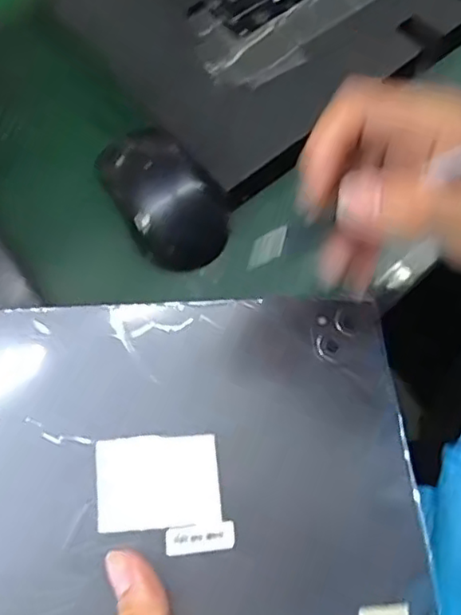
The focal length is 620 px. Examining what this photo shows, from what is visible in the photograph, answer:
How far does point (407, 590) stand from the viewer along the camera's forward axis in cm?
30.1

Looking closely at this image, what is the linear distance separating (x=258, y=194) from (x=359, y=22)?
150 millimetres

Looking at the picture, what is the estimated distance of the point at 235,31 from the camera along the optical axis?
44.5 cm

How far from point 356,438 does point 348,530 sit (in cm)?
4.5

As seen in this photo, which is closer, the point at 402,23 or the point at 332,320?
the point at 332,320

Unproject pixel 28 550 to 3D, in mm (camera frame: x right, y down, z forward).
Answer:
(-85, 102, 278)

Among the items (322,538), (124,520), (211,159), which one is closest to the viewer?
(124,520)

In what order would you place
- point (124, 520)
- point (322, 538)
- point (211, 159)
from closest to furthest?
point (124, 520), point (322, 538), point (211, 159)

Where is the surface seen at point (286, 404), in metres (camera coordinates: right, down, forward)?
(0.030, 0.051, 0.333)

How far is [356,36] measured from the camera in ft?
1.418

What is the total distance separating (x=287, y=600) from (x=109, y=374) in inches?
5.38

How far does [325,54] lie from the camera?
0.426 m

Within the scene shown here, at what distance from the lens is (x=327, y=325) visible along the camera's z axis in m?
0.338

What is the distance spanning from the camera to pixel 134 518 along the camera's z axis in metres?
0.287

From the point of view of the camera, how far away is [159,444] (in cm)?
29.8

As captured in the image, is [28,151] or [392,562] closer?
[392,562]

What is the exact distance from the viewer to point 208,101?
16.64 inches

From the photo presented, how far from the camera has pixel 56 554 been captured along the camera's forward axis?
280mm

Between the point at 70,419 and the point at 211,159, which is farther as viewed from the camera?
the point at 211,159

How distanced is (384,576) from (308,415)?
3.28 inches

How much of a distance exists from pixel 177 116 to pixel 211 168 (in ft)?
0.152

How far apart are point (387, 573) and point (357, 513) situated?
0.098ft

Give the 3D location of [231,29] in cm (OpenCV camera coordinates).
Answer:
(0.1, -20.8, 44.4)
